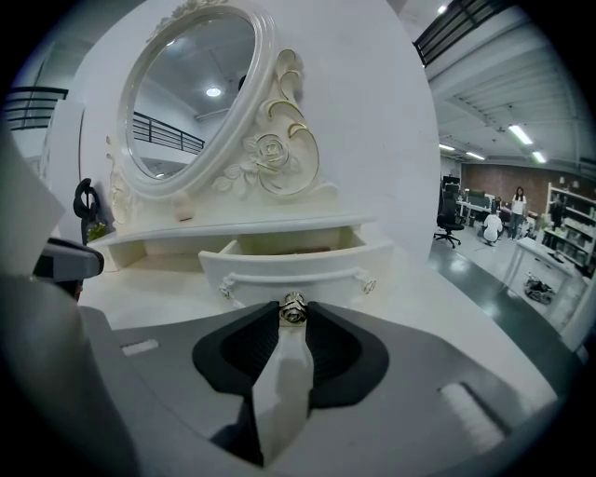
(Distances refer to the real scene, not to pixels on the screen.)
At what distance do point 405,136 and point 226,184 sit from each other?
0.405 metres

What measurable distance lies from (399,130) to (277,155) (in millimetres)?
277

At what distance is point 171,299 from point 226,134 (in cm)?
28.7

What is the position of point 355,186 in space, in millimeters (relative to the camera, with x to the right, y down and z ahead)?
(117, -98, 264)

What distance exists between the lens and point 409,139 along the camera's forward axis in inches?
9.24

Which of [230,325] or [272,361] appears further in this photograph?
[272,361]

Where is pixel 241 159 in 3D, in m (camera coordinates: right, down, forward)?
(-0.104, -0.142, 0.236)

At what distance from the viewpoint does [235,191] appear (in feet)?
0.843

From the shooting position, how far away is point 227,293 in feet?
0.388

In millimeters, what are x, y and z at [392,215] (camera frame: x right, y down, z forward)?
(220, -46, 288)

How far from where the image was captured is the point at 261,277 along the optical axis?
113mm

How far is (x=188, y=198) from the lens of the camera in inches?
8.76

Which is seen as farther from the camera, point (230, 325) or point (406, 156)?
point (406, 156)

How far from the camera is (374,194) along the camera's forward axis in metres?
0.272

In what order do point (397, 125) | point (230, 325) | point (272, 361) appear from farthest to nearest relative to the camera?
point (397, 125)
point (272, 361)
point (230, 325)

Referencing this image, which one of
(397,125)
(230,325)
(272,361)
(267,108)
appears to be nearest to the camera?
(230,325)

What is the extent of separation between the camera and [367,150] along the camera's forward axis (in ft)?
0.798

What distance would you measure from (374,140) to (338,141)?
82mm

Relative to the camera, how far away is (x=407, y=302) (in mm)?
130

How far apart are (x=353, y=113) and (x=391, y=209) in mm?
221

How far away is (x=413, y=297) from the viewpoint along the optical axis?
0.133 m

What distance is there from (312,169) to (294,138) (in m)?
0.063
